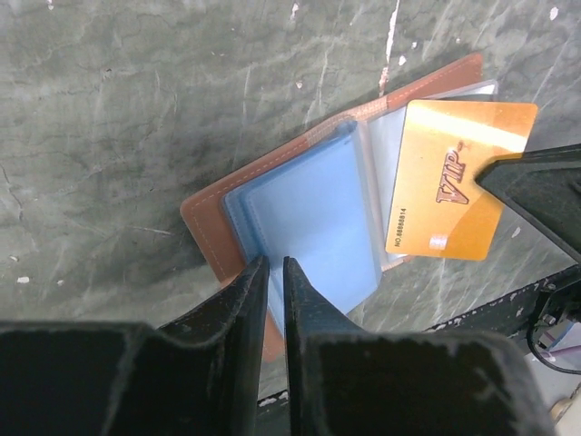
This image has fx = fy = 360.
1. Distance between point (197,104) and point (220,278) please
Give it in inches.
2.8 in
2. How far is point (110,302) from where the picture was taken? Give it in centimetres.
14.2 cm
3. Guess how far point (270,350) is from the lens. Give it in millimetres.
193 mm
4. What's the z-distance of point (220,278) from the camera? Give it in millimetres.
154 mm
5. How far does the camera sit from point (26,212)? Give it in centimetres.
11.4 cm
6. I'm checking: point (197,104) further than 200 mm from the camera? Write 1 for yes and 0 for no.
0
